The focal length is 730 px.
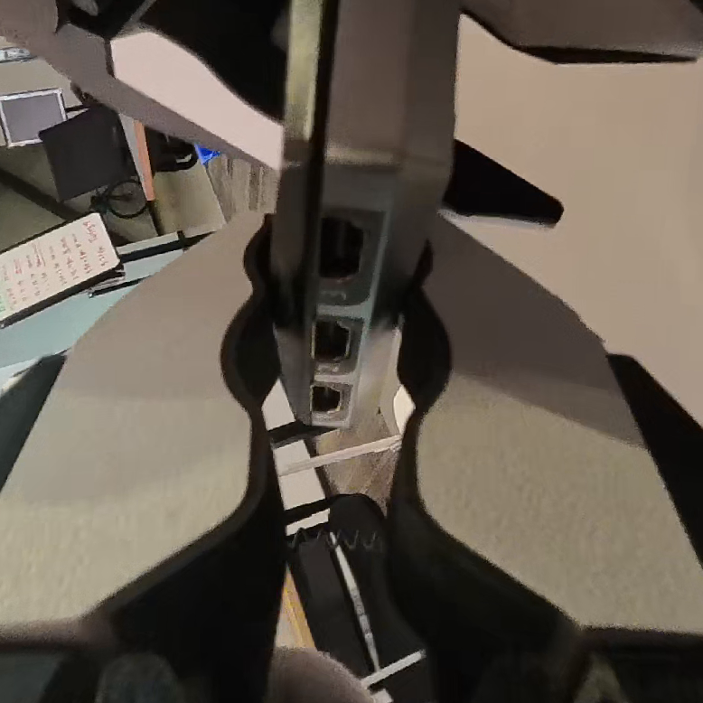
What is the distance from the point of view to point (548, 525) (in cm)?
7.4

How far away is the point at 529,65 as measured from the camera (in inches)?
12.42

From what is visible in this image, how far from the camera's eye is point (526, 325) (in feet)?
0.32

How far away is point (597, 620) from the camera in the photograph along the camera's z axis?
6.6 centimetres

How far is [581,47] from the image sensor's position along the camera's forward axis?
10.1 cm

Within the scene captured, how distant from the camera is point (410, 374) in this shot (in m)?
0.10

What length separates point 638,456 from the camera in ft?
0.27
